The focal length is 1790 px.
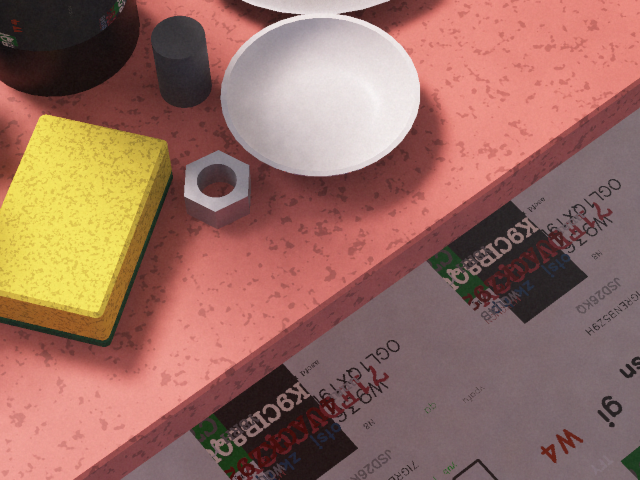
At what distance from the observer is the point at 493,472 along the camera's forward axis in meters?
1.557

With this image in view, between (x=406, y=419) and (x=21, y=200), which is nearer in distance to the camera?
(x=21, y=200)

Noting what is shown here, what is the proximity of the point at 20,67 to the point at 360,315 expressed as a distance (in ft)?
2.467

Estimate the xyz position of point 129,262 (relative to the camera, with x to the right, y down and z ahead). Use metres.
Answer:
(-0.093, 0.011, 0.873)

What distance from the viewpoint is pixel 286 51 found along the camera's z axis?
37.30 inches

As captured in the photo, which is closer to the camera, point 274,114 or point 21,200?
point 21,200

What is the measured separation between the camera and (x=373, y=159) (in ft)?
2.942

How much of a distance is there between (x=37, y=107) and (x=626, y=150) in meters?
0.898

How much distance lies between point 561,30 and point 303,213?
17.9 cm

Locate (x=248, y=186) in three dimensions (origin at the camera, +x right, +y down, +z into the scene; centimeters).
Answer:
(-3.6, -2.7, 89.9)

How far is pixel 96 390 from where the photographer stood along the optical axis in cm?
86.0

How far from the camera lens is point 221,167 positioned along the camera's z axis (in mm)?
908

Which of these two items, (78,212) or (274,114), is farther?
(274,114)

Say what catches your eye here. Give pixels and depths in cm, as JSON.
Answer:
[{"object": "sponge", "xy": [78, 227], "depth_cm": 87.0}, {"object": "nut", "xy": [214, 173], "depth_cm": 91.3}]

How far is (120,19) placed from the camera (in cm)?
93.2

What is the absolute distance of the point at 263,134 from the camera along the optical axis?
0.927 metres

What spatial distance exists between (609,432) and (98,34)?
0.798 m

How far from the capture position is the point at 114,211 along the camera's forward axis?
0.874 metres
